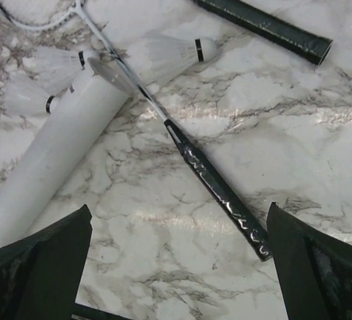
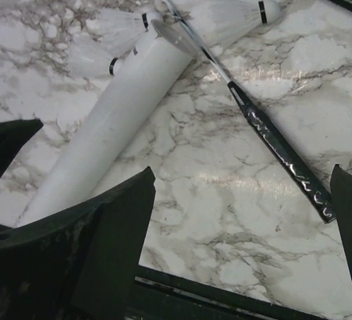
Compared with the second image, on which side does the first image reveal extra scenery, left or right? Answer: right
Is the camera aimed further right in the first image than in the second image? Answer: yes
